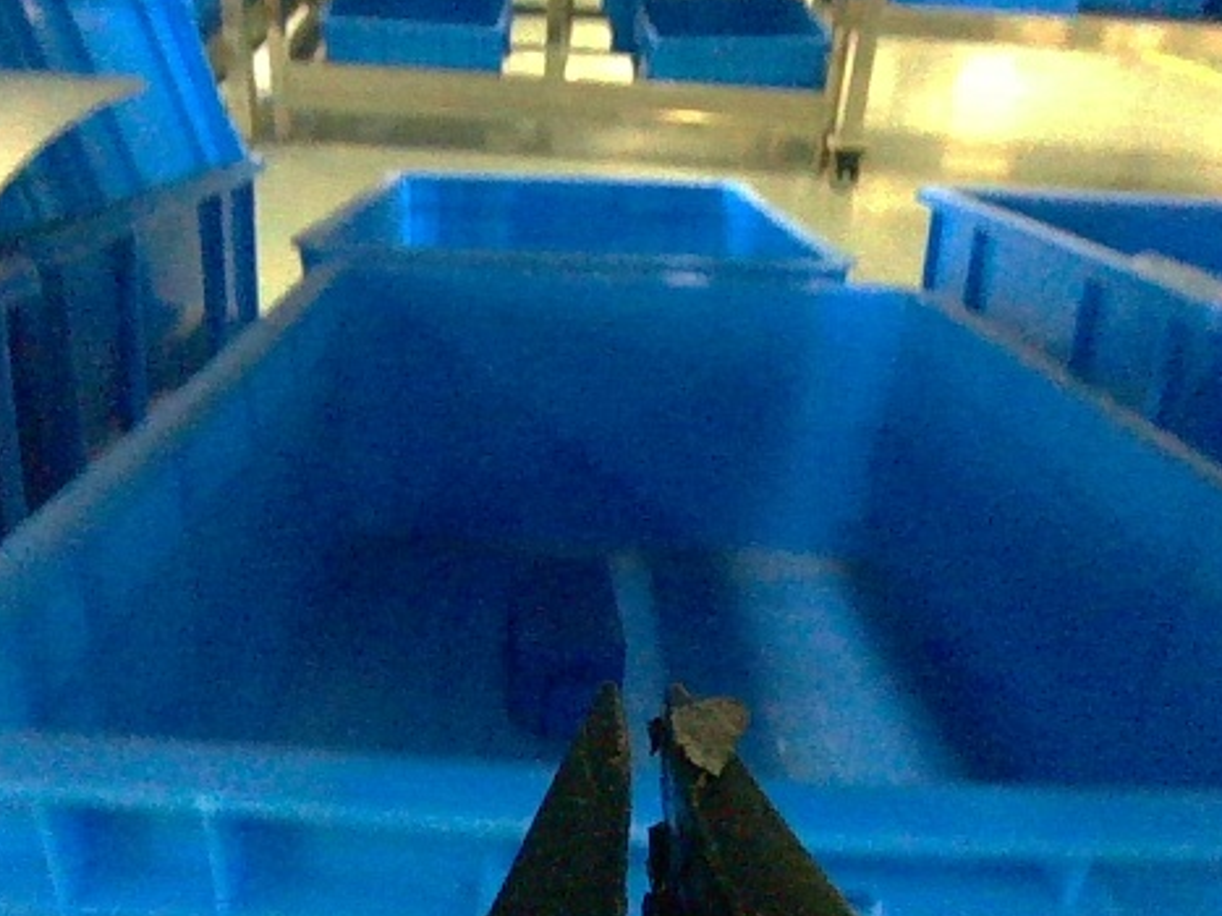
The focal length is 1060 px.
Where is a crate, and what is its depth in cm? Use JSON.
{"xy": [658, 226], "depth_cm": 96.1}
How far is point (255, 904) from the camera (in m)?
0.168
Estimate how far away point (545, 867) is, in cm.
7.4
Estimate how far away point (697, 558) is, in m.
0.594
